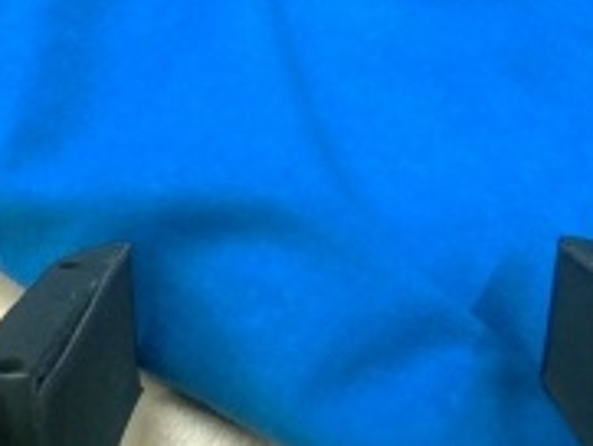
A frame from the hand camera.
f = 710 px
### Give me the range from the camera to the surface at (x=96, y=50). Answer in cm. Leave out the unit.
12.3

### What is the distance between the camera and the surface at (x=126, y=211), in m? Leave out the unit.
0.102

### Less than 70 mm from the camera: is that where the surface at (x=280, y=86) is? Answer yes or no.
No

